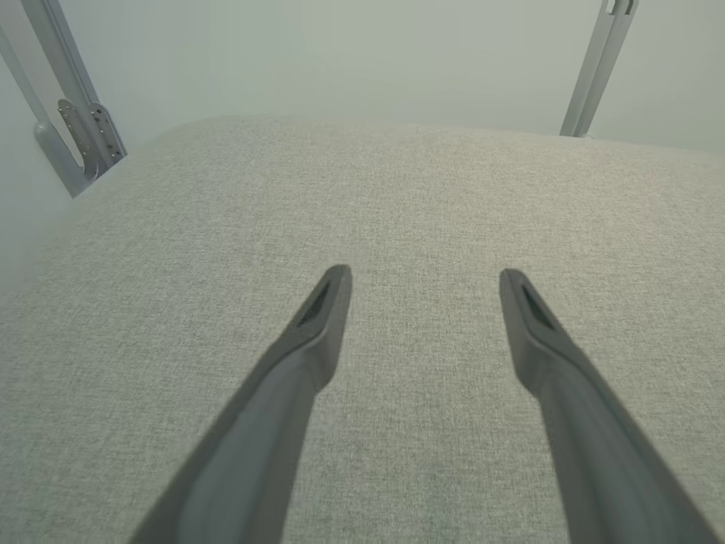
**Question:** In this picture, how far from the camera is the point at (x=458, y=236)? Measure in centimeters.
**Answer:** 26.4cm from the camera.

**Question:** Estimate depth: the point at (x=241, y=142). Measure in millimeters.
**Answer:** Estimated at 388mm.

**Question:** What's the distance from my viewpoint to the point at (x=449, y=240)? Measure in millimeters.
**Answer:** About 262mm.

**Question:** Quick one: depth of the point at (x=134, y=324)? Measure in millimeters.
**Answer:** It's 229mm away.

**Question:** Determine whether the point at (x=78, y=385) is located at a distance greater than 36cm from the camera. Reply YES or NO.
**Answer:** NO

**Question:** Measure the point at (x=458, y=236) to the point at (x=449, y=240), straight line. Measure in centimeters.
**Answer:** Somewhere around 0.8cm.

